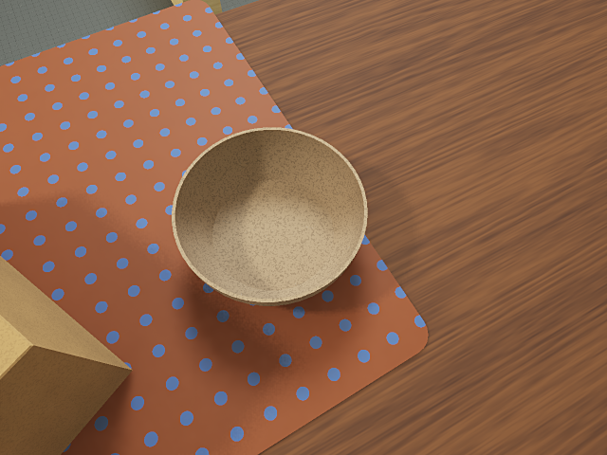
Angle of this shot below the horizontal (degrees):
66
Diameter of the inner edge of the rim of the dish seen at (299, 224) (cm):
14
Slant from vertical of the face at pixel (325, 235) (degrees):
90
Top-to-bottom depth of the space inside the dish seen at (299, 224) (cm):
5
